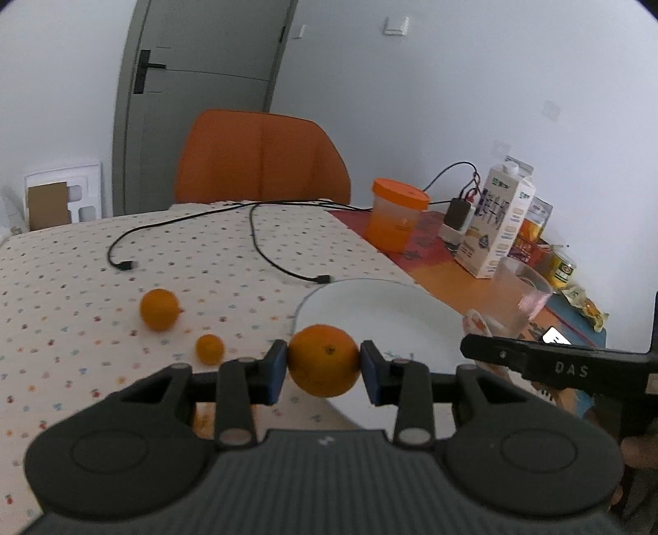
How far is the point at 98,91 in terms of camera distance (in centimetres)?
96.2

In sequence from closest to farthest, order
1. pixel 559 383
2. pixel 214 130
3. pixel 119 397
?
1. pixel 119 397
2. pixel 559 383
3. pixel 214 130

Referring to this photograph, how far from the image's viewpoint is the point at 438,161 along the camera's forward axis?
886mm

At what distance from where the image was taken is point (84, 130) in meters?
1.026

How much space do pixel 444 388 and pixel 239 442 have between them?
6.8 centimetres

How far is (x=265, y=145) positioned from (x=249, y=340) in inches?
24.15

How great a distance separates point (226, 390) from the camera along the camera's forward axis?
7.9cm

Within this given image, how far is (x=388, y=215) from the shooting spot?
0.493 m

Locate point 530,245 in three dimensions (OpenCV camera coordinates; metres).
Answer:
(0.471, -0.065, 0.584)

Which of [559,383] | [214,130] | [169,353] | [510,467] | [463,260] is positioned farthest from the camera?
[214,130]

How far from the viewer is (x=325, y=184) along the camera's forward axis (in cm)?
80.2

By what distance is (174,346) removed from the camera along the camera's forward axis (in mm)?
238

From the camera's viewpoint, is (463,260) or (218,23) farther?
(218,23)

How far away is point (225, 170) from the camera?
655 mm

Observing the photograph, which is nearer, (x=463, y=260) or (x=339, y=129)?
(x=463, y=260)

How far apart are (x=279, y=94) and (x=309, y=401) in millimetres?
1708

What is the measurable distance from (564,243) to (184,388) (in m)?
0.868

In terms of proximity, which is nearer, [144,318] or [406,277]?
[144,318]

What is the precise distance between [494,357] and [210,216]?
17.62 inches

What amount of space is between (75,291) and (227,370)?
286 millimetres

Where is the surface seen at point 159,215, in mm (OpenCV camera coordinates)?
(-267, -95, 436)

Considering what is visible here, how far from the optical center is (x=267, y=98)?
154.7cm

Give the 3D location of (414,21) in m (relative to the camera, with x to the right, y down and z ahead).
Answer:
(0.323, -0.916, 0.789)
